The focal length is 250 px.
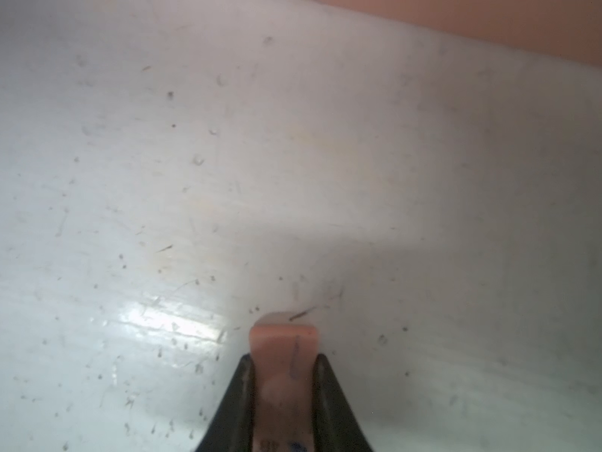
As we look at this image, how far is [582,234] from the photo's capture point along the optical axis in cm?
10.1

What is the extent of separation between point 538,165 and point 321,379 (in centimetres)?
10.5

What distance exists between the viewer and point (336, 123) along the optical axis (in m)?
0.093

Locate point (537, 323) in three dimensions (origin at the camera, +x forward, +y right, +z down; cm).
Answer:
(10.2, 8.9, 3.4)

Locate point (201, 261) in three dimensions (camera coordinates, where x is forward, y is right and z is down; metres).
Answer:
(0.094, -0.038, 0.013)

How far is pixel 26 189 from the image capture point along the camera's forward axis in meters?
0.088

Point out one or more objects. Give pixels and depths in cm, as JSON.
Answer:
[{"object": "pink eraser", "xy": [283, 344], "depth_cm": 8.9}]

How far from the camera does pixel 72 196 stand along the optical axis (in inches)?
3.50

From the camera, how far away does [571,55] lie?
96 mm

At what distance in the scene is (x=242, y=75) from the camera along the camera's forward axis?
90 millimetres

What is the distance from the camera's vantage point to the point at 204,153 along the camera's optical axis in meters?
0.091

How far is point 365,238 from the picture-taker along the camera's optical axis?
0.097 meters

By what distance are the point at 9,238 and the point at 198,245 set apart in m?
0.073

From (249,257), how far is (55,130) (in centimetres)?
8.4

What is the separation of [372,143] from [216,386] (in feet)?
0.345
